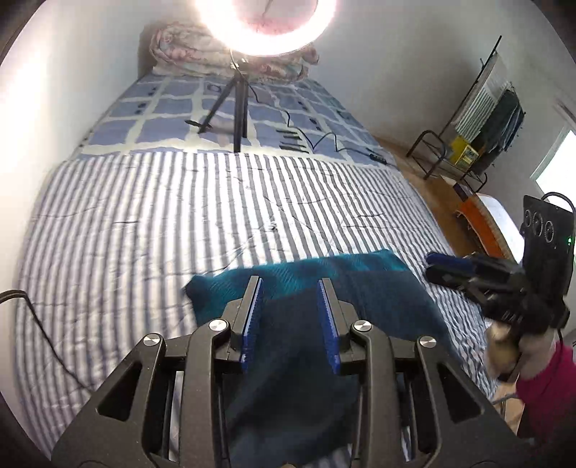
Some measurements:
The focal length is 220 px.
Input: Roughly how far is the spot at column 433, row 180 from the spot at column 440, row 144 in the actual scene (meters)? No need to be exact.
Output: ~0.43 m
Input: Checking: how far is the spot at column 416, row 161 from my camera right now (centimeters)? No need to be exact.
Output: It's roughly 192 cm from the lens.
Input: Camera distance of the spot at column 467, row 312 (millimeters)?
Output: Close to 401 mm.
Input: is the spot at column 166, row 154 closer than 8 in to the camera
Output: No
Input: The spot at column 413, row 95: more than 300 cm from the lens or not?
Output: No
